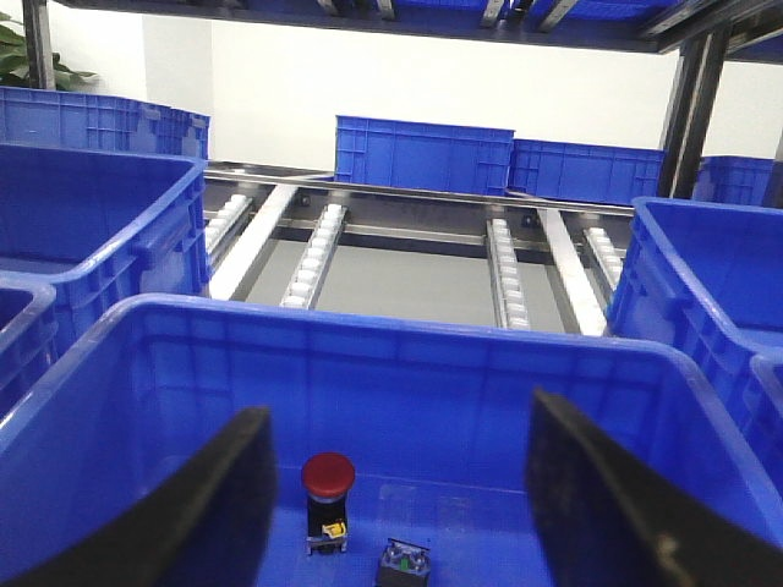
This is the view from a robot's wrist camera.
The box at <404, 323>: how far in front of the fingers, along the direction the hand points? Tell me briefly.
308 millimeters.
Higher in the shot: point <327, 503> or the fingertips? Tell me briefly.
The fingertips are higher in the shot.
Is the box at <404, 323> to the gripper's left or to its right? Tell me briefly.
Right, judging by the image.
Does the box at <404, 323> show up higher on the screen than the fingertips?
Yes.
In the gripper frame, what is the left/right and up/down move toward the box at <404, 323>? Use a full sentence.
The gripper should go 10 millimeters to the right and 116 millimeters down.
